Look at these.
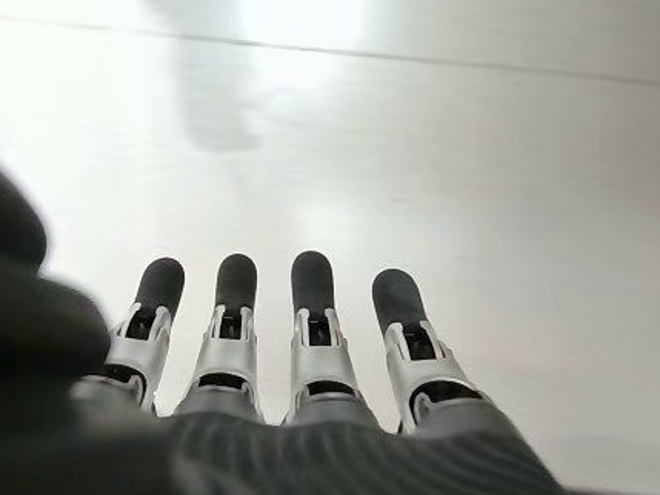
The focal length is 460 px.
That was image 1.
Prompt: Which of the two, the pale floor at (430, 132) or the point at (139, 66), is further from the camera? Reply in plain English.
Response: In this photo, of the pale floor at (430, 132) and the point at (139, 66), the more distant one is the pale floor at (430, 132).

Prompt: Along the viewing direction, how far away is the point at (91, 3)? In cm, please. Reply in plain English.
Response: The z-distance from the camera to the point at (91, 3) is 39.1 centimeters.

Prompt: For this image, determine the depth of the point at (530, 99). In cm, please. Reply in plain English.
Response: The point at (530, 99) is at a depth of 48.2 centimeters.

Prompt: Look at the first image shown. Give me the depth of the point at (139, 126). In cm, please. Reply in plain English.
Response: The distance between the camera and the point at (139, 126) comes out to 43.6 centimeters.

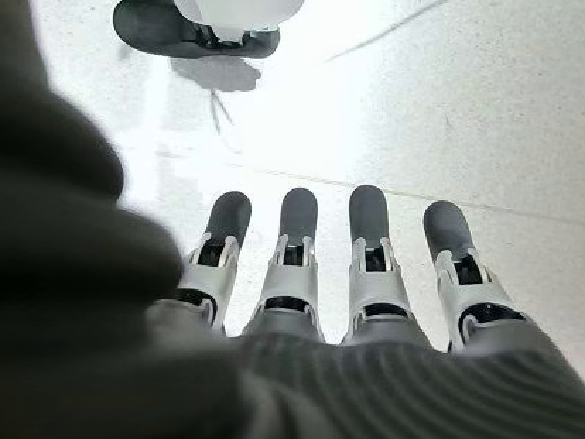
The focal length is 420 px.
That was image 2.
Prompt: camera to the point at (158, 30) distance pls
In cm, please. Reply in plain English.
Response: The point at (158, 30) sits 44.6 centimeters from the camera.

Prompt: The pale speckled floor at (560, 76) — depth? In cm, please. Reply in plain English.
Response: Relative to the camera, the pale speckled floor at (560, 76) sits at a depth of 53.1 centimeters.

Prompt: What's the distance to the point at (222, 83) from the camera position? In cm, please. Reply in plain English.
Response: In camera coordinates, the point at (222, 83) has a depth of 49.8 centimeters.

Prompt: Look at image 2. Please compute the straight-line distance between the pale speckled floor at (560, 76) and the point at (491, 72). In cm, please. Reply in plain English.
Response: From the pale speckled floor at (560, 76) to the point at (491, 72) it is 9.4 centimeters.

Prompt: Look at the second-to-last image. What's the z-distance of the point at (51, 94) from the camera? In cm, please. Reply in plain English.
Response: Relative to the camera, the point at (51, 94) sits at a depth of 41.0 centimeters.

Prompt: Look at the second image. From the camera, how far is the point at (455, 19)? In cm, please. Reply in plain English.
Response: The depth of the point at (455, 19) is 50.5 centimeters.

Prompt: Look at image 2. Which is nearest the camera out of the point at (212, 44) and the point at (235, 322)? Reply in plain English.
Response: Between the point at (212, 44) and the point at (235, 322), the one that comes first in depth is the point at (212, 44).

